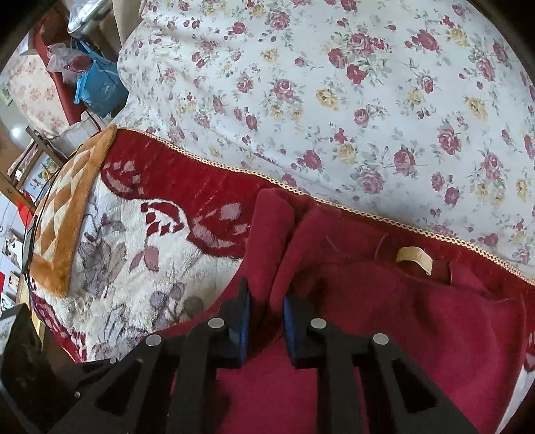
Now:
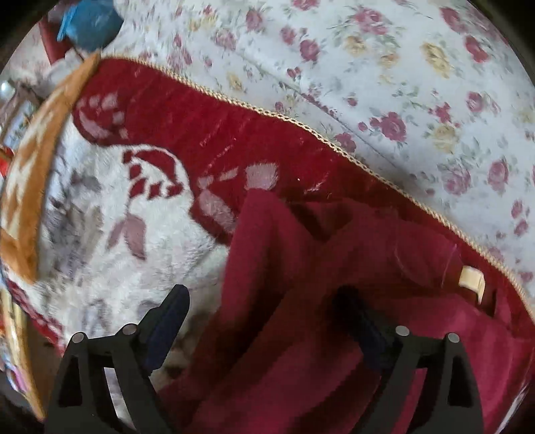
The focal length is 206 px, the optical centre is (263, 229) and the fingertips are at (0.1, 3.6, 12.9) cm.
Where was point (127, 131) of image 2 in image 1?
[143, 189]
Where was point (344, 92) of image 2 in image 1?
[277, 146]
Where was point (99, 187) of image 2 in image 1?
[124, 228]
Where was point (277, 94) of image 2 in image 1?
[240, 156]
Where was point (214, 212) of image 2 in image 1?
[201, 235]
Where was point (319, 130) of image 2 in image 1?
[271, 176]
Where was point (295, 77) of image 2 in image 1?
[247, 142]
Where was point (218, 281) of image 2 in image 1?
[204, 277]
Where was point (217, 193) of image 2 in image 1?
[203, 224]
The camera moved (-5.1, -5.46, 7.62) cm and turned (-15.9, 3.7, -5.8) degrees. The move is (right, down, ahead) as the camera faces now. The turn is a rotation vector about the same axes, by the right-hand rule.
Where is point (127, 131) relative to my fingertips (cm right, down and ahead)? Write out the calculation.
Same point in image 1: (143, 189)
Lens distortion: too large to triangulate
Depth ≈ 20.0 cm
Right of the camera ≈ -17.7 cm
Down from the camera ≈ -12.7 cm
From the fingertips = (right, down, depth) - fingertips = (-17.7, -12.7, 20.0) - (0.1, 3.6, 12.9) = (-17.8, -16.3, 7.1) cm
Would the fingertips close on that exact spot? no
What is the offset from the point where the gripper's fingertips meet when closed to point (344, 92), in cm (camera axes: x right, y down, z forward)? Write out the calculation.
Same point in image 1: (277, 146)
Lens distortion: too large to triangulate
Depth ≈ 13.5 cm
Right of the camera ≈ 6.7 cm
Down from the camera ≈ -11.6 cm
From the fingertips = (right, down, depth) - fingertips = (6.7, -11.6, 13.5) - (0.1, 3.6, 12.9) = (6.6, -15.2, 0.6) cm
Would the fingertips close on that exact spot? no
